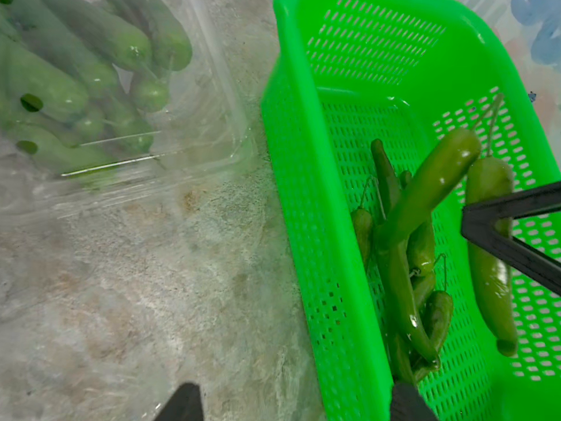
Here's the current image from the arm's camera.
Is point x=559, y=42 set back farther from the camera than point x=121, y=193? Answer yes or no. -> Yes
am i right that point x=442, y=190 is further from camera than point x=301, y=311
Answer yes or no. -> No
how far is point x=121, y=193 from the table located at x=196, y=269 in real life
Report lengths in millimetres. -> 62 mm
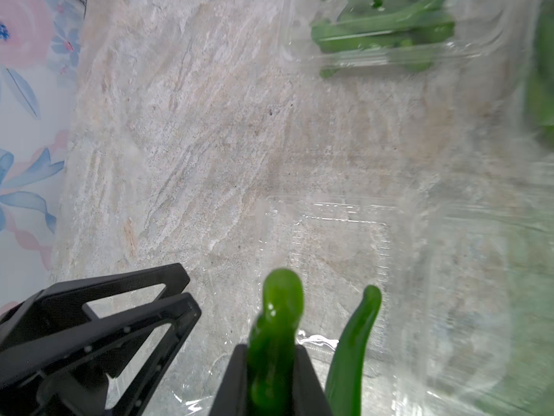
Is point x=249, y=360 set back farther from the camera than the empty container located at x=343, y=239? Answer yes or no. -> No
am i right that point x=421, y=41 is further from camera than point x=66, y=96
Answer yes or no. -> No
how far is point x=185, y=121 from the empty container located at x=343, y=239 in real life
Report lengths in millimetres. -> 262 mm
